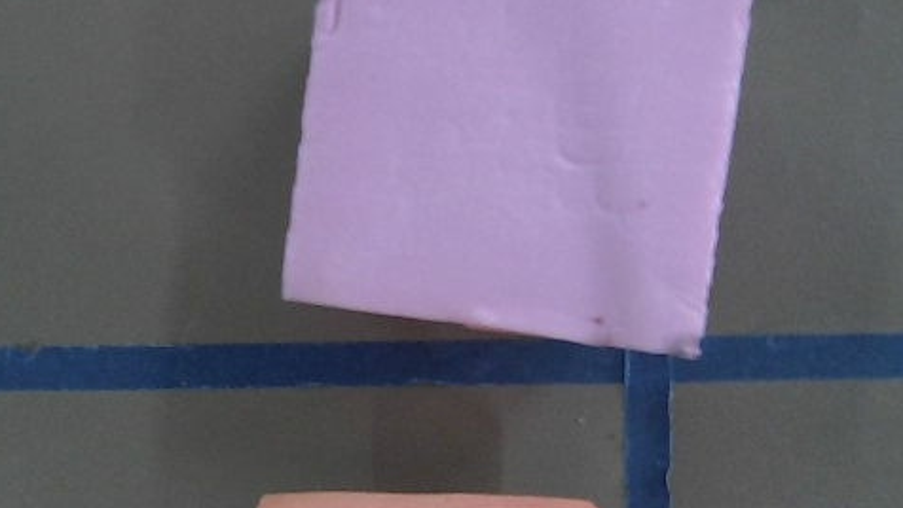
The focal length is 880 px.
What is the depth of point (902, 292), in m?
0.186
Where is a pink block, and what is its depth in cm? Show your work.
Location: (520, 101)
Endpoints: (305, 97), (727, 152)
Size in the image = √((727 - 305)² + (152 - 97)²) = 426 px
Real size ≈ 6.1 cm
Distance = focal length · real size / size in the image = 880 · 6.1 / 426 = 12.6 cm
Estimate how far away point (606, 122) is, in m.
0.127
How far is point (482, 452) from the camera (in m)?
0.188
